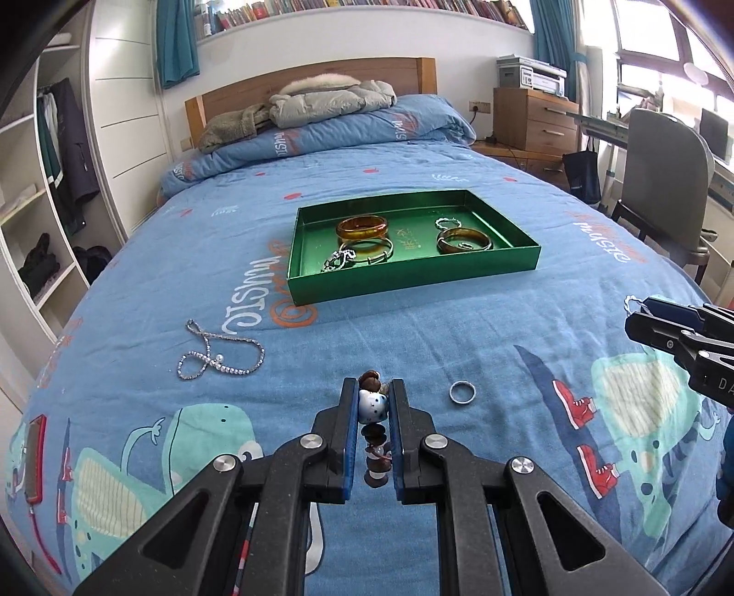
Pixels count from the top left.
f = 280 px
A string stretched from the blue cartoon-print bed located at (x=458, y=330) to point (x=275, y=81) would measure 176.3 centimetres.
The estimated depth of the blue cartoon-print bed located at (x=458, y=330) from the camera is 24.8 centimetres.
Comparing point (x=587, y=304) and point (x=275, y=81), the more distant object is point (x=275, y=81).
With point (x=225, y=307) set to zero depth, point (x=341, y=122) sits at 75.0 centimetres.
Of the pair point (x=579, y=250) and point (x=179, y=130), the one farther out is point (x=179, y=130).
